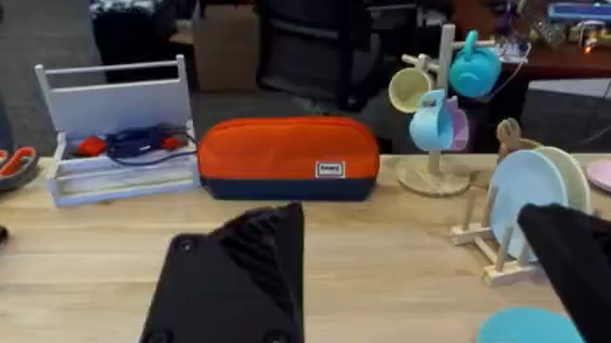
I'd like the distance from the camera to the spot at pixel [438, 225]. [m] 0.570 m, roughly.
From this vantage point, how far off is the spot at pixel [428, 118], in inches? Close to 22.5 in.
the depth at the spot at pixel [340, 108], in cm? 200.7 cm.
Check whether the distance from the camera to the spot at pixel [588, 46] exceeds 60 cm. yep
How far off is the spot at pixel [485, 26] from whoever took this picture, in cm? I'd estimate 173.8 cm.
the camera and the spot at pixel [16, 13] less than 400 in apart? yep
